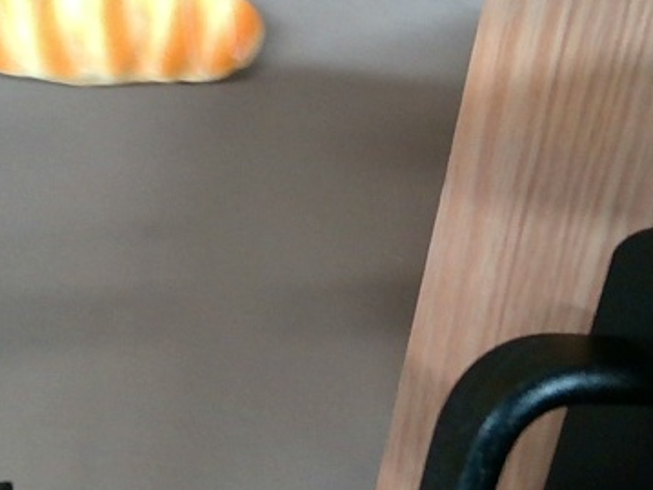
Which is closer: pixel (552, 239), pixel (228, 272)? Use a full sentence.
Of the two, pixel (552, 239) and pixel (228, 272), the one nearest the camera is pixel (552, 239).
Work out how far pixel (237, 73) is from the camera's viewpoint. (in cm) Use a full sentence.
The distance between the camera and pixel (237, 73) comes out to 34.3 cm.
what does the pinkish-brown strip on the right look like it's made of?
wood, or a wood-look laminate
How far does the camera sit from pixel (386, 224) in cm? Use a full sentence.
The camera is separated from pixel (386, 224) by 38.8 cm.
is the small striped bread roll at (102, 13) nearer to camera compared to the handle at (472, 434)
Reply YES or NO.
NO
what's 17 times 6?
it's 102
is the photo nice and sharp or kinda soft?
it's a bit soft and grainy, with dim, uneven light across the grey surface.
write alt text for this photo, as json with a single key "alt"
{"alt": "a striped bread-like item at the top left of a grey surface, with a wood-grain strip and a curved black object on the right"}
